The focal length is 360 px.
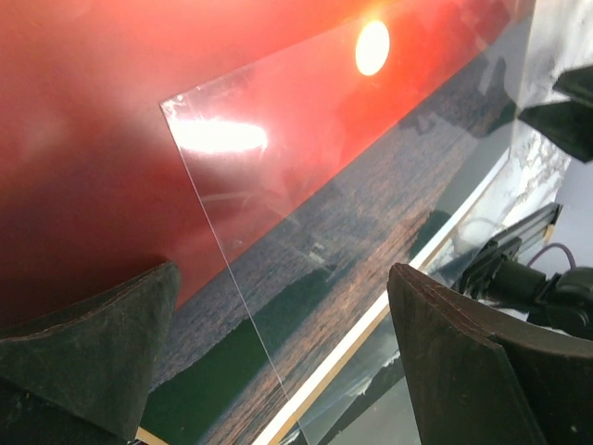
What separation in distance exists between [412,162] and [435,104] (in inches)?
1.63

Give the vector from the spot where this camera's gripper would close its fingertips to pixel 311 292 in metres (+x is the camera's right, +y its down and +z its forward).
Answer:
(0.014, 0.022, 0.077)

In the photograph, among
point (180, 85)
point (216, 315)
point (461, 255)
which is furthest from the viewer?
point (461, 255)

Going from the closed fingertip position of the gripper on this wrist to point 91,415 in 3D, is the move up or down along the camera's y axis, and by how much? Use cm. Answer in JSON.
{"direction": "down", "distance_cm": 2.7}

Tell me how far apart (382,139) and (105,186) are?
0.16m

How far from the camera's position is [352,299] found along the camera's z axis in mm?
266

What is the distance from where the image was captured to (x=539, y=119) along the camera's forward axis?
36.2 cm

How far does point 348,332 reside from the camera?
282 mm

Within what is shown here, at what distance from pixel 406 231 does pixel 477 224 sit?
17.5cm

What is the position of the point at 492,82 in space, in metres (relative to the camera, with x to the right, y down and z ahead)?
(0.159, -0.118, 0.295)

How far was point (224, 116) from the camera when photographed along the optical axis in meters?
0.14

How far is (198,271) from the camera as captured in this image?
0.16 metres

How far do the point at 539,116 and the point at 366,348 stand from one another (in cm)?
28.8

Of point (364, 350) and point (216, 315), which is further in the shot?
point (364, 350)

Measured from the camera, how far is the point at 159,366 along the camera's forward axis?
6.50 inches

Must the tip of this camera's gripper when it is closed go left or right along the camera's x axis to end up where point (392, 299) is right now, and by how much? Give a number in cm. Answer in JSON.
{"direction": "right", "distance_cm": 4.3}

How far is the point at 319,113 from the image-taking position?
174 mm

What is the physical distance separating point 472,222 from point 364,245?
0.21m

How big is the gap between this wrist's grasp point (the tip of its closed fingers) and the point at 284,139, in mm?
61

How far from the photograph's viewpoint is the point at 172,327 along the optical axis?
162 millimetres

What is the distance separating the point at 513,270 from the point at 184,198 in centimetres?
48.4

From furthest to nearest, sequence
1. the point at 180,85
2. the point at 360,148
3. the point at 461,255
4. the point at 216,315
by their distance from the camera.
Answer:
the point at 461,255 → the point at 360,148 → the point at 216,315 → the point at 180,85

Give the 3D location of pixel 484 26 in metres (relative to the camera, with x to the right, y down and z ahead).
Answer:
(0.129, -0.140, 0.251)

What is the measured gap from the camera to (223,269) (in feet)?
0.56

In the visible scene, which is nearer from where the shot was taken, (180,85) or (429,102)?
(180,85)

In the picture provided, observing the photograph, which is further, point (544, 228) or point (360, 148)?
point (544, 228)

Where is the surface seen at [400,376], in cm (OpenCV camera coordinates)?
(11.8, 17.3, 41.8)
